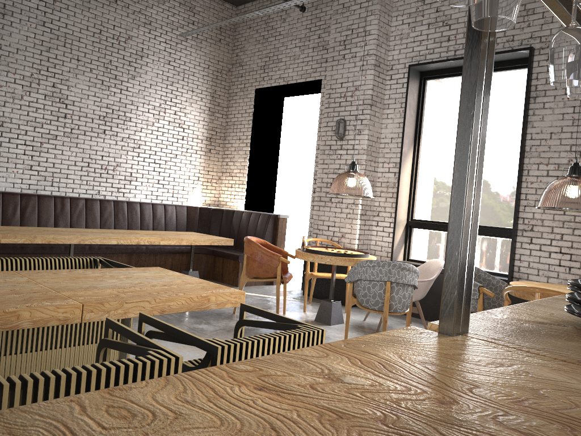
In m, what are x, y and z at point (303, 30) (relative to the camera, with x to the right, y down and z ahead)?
(0.21, -2.92, 8.33)

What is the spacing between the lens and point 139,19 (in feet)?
27.0

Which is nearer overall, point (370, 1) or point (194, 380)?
point (194, 380)

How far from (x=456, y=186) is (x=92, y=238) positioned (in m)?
5.19

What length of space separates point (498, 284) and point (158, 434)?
4.87 m

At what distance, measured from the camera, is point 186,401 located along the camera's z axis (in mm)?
649

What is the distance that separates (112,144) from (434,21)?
16.9 feet

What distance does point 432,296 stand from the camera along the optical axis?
6394 millimetres

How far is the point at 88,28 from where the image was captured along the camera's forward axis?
7641mm

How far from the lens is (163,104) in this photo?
28.3 feet

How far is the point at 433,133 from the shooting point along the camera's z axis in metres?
6.89

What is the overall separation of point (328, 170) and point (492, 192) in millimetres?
2251

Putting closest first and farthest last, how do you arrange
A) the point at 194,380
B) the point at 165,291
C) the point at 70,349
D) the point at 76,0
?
the point at 194,380 → the point at 165,291 → the point at 70,349 → the point at 76,0

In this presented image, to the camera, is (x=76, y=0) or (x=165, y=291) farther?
(x=76, y=0)

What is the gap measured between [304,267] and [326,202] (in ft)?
4.04

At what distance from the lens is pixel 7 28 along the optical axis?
6.85 meters

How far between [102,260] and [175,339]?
2.15 m

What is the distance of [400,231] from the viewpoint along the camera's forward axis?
689 cm

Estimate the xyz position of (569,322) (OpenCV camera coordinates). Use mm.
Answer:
(818, 335, 1472)

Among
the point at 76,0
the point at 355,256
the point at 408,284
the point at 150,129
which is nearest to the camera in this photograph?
the point at 408,284

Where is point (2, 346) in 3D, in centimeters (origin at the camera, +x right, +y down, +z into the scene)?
(-183, 88, 320)

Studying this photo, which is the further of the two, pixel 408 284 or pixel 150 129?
pixel 150 129

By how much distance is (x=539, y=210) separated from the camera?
18.3 feet
